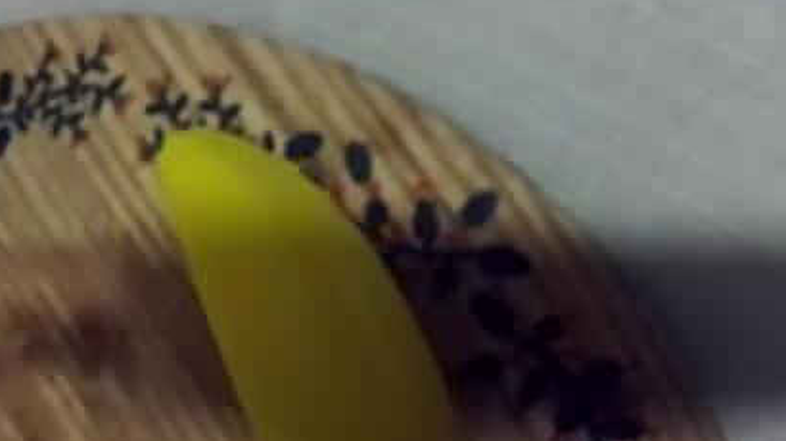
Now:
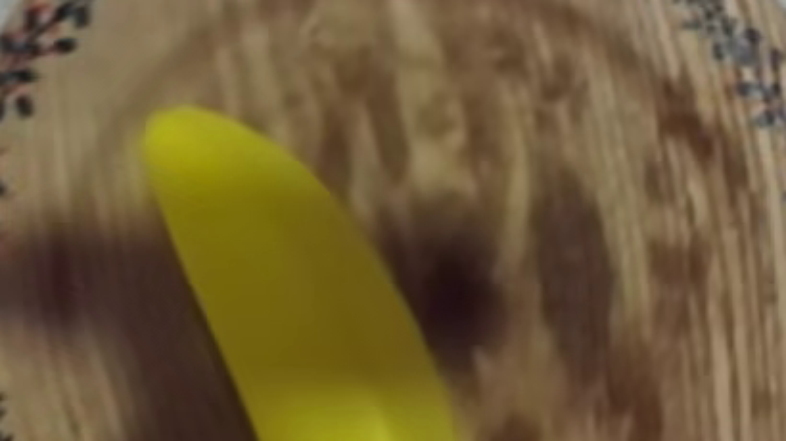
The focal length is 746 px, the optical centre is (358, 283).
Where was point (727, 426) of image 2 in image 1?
out of view
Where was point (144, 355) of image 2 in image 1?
out of view
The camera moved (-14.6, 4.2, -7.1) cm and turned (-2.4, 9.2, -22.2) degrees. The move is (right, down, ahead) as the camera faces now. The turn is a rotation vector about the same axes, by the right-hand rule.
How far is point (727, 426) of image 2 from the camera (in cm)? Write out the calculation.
Same point in image 1: out of view, so can't triangulate
Estimated depth ~ 22.1 cm
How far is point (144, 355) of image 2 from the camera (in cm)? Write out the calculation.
Same point in image 1: out of view, so can't triangulate
Estimated depth ~ 23.1 cm
